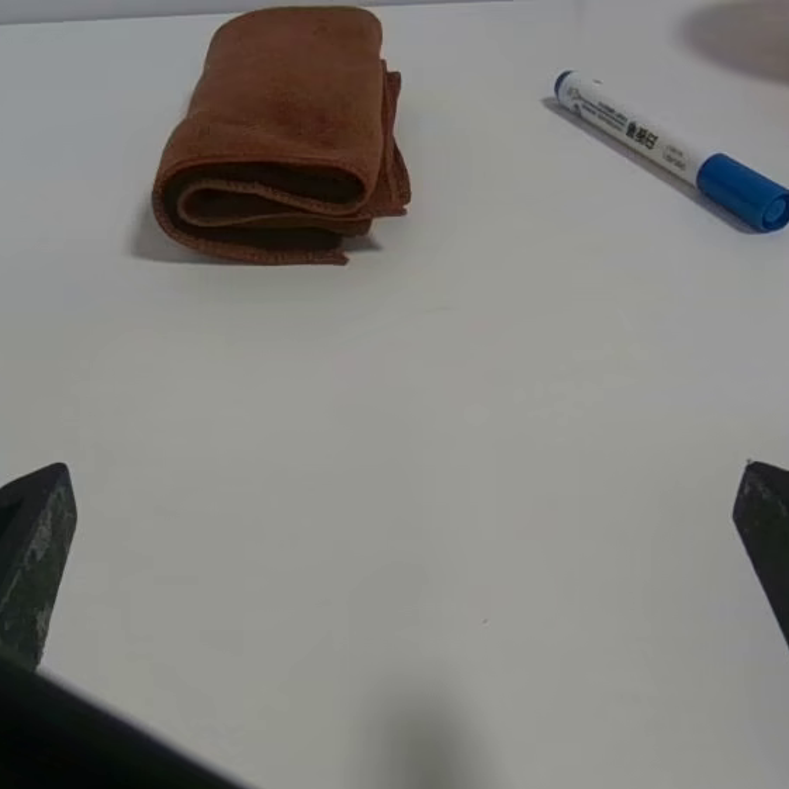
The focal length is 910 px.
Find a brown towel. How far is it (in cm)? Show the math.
Location: (280, 166)
Opposite edges: (172, 135), (393, 135)
Apparent span = 393 − 172 = 221 px
Actual span ≈ 8.1 cm
Distance from the camera = focal length × actual span ÷ apparent span = 910 × 8.1 ÷ 221 = 33.4 cm
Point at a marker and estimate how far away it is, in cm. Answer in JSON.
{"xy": [761, 201], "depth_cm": 33.4}
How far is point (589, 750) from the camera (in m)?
0.194
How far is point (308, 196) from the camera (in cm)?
32.4
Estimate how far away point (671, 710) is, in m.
0.200
